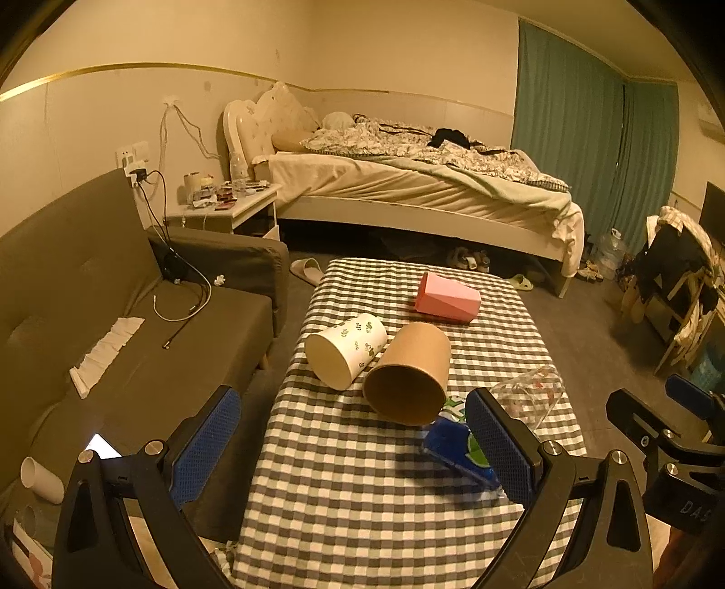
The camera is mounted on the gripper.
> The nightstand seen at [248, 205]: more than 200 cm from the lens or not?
no
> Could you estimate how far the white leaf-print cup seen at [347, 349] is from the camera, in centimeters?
approximately 29 cm
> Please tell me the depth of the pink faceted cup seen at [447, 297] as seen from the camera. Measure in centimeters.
approximately 40 cm
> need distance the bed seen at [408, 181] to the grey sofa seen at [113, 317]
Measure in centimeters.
approximately 139 cm
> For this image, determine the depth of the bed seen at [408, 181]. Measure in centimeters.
approximately 128 cm
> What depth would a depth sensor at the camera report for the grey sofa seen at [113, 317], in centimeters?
approximately 64 cm
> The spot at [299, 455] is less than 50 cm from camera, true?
yes
